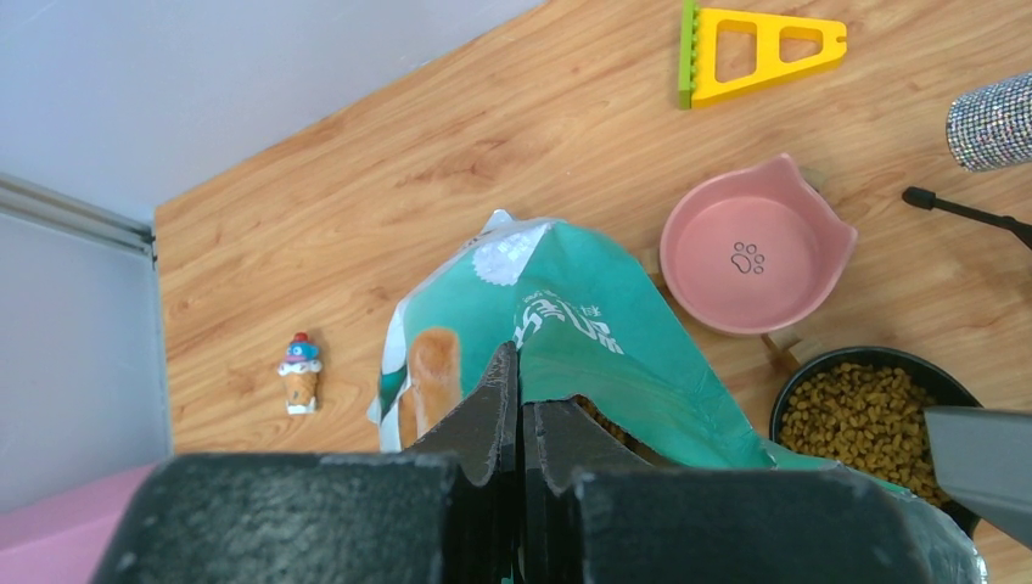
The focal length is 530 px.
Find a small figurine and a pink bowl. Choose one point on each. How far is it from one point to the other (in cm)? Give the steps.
Small figurine: pixel (298, 365), depth ≈ 50.8 cm
Pink bowl: pixel (757, 243), depth ≈ 41.3 cm
Difference across the image ≈ 41.7 cm
Depth difference = 50.8 - 41.3 = 9.5 cm
Total distance = √(difference across the image² + depth difference²) = √(41.7² + 9.5²) = 42.8 cm
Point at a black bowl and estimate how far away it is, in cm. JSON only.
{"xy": [943, 388], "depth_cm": 33.5}
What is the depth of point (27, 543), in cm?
41.9
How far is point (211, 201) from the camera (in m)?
0.64
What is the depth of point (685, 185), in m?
0.47
